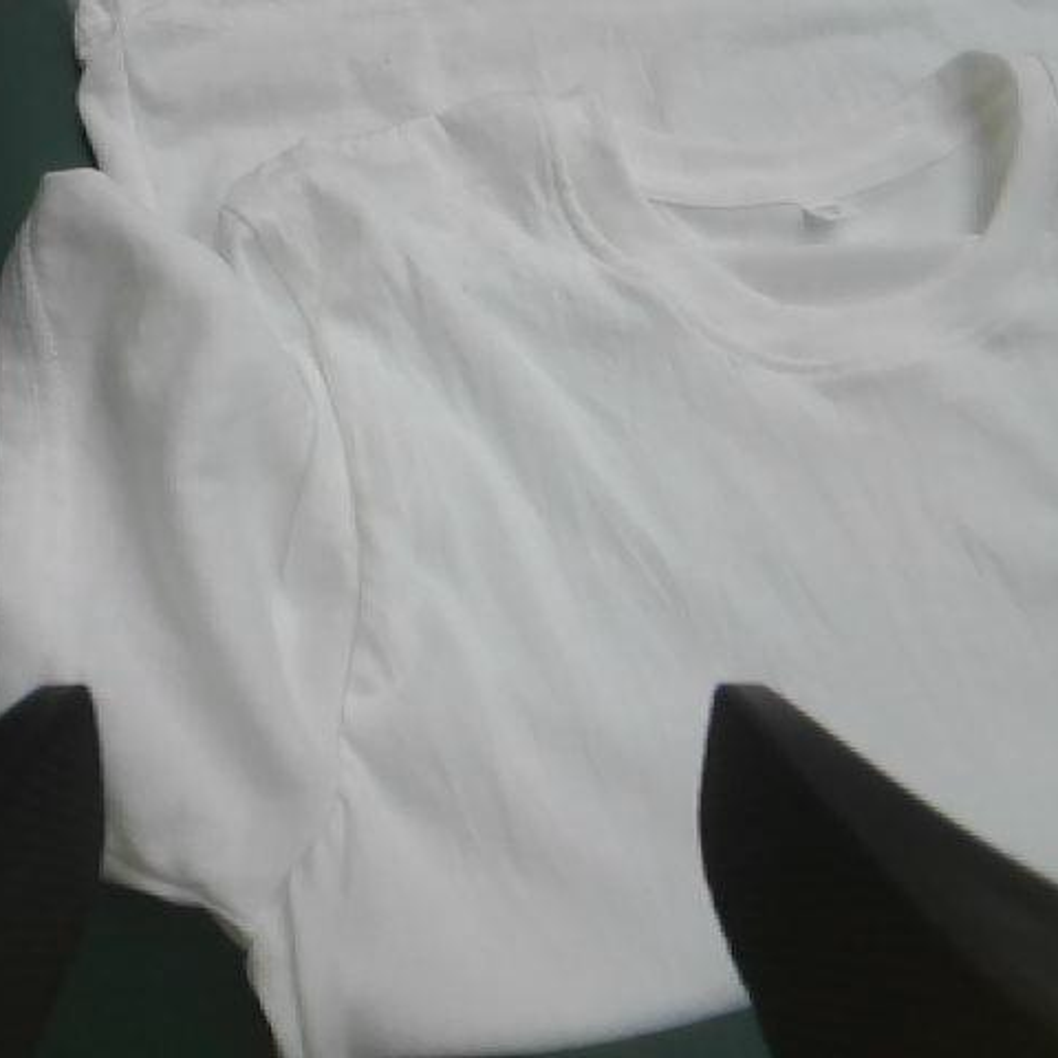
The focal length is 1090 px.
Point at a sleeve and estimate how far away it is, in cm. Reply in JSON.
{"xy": [173, 538], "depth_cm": 27.1}
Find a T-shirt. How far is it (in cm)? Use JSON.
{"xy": [549, 417], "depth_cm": 31.2}
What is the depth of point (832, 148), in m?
0.373
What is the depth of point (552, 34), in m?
0.381
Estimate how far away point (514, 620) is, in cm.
28.8
